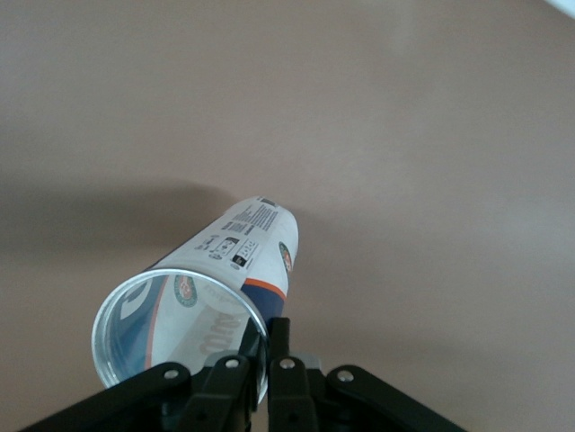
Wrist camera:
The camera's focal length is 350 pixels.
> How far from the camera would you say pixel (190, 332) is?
19.6 centimetres
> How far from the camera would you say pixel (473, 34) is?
46.3 centimetres
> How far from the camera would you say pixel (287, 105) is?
40.4 centimetres
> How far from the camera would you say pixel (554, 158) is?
55.3 centimetres
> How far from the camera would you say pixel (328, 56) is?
40.8 centimetres
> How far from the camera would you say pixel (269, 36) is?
38.4 centimetres
